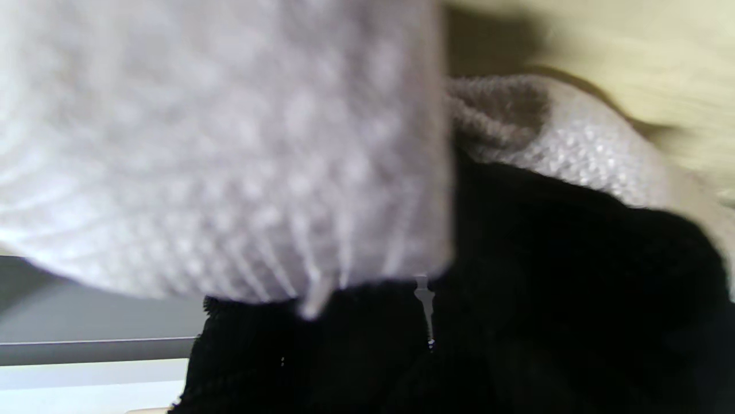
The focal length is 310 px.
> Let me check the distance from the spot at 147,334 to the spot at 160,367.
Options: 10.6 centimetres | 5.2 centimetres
5.2 centimetres
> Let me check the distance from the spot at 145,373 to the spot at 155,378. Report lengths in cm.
1.6 centimetres
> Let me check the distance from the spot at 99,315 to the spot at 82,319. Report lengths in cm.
2.1 centimetres
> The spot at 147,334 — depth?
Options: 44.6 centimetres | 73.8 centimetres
44.6 centimetres
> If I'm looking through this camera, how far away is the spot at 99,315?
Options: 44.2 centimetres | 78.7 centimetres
44.2 centimetres
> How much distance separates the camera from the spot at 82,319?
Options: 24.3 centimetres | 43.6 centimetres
43.6 centimetres
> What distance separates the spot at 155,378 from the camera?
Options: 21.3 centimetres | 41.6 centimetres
41.6 centimetres
